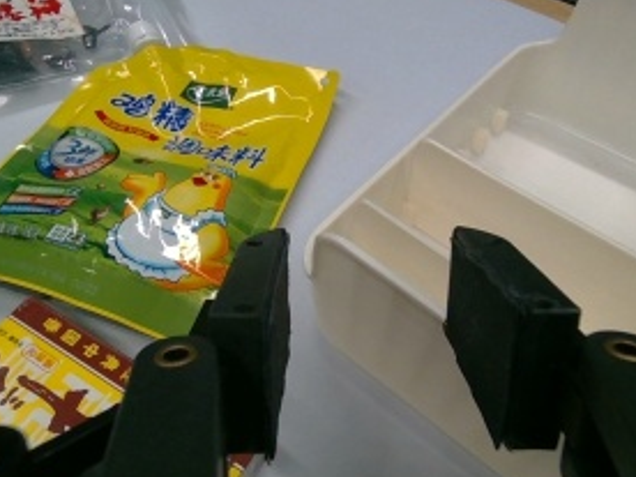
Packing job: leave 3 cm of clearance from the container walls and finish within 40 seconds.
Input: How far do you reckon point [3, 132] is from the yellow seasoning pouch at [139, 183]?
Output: 117 millimeters
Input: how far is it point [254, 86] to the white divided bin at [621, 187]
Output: 232 millimeters
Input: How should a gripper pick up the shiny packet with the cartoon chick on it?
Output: Pinch it gently by an edge and avoid squeezing hard, so the soft packet doesn't burst.
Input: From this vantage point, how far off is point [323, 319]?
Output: 210 millimeters
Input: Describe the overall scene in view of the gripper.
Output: A pale tabletop holds several packaged items on the left, including a colourful packet with a cartoon character and part of a clear bag. On the right is a white plastic container split into compartments. Two black gripper jaws reach in from the bottom of the view.
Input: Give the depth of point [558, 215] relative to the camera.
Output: 201 millimeters
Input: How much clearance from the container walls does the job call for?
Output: 3 cm
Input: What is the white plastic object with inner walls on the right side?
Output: It is an open storage container divided into compartments.
